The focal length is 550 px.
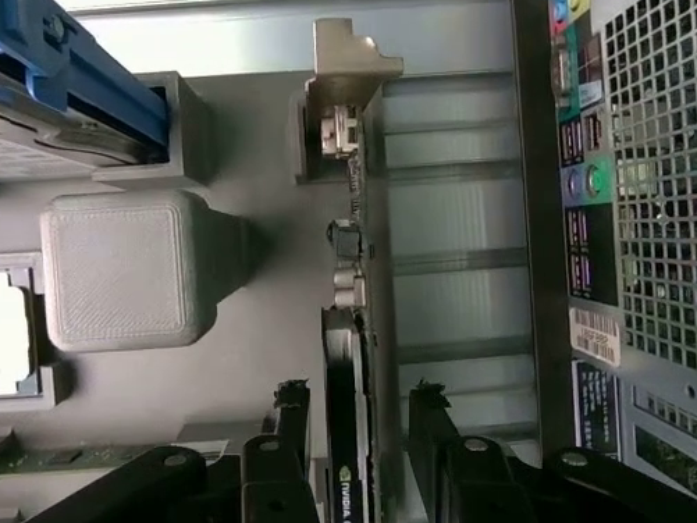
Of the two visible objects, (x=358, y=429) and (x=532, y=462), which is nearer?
(x=358, y=429)

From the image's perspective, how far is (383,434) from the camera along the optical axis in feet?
0.80

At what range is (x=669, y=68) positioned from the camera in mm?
156

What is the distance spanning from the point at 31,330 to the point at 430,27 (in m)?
0.21

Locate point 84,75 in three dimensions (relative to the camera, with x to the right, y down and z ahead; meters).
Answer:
(-0.062, -0.044, 0.125)

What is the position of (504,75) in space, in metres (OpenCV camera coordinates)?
(0.069, -0.082, 0.241)

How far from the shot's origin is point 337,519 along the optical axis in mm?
170

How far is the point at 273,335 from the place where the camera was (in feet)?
0.78

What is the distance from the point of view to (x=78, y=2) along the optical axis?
0.23 meters

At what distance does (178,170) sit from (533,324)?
0.16m

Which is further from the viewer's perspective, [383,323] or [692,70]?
[383,323]

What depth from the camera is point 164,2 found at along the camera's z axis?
0.23m

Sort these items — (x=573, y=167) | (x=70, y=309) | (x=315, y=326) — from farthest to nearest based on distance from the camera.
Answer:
1. (x=315, y=326)
2. (x=573, y=167)
3. (x=70, y=309)

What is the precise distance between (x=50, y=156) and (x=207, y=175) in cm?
7.4

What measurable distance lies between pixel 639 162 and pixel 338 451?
0.13 metres

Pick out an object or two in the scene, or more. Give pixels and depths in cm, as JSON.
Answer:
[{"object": "grey block", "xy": [117, 266], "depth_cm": 9.5}, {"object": "blue-handled drive carrier", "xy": [20, 27], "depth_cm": 8.9}, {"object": "gpu", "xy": [347, 319], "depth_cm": 16.9}]

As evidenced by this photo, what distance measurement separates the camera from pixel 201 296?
101mm

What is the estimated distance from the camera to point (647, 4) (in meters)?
0.16
